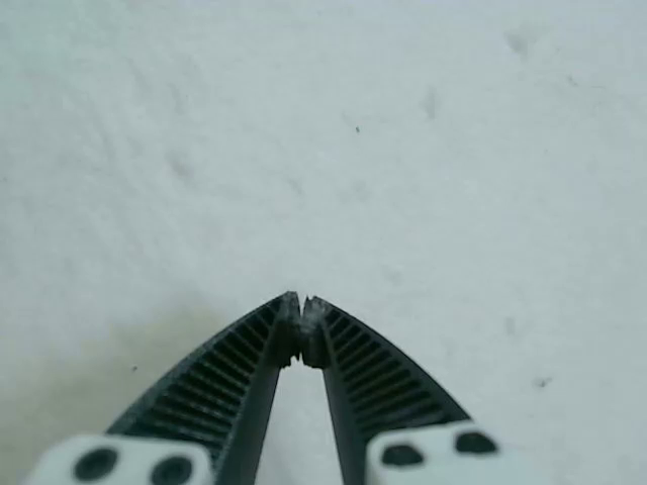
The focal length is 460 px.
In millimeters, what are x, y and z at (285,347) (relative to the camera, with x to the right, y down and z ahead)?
(-9, 30, 125)

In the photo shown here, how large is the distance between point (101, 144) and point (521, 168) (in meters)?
0.215

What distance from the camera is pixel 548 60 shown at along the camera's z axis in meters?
0.273

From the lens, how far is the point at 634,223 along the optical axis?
25.9 centimetres

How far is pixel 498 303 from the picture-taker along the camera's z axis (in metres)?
0.233

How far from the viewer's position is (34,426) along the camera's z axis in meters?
0.182

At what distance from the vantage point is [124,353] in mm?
195

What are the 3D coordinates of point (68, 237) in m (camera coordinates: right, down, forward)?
(-0.109, 0.001, 0.201)

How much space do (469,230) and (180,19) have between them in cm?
18.4

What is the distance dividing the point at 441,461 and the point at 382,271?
0.153m

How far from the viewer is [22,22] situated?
0.220m

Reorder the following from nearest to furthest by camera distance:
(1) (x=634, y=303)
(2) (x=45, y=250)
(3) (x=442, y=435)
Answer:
(3) (x=442, y=435)
(2) (x=45, y=250)
(1) (x=634, y=303)

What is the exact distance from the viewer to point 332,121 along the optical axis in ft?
0.781

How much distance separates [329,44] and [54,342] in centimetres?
19.5

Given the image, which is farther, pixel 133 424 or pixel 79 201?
pixel 79 201

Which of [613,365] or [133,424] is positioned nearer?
[133,424]

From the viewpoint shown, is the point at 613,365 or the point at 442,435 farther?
the point at 613,365

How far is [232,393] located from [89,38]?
204 millimetres

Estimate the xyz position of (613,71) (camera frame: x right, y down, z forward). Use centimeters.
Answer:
(18.1, -10.1, 28.1)

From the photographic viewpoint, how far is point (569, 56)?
277mm

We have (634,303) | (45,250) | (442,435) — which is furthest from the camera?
(634,303)

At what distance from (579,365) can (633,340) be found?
0.037 m

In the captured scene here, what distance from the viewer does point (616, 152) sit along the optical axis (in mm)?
268
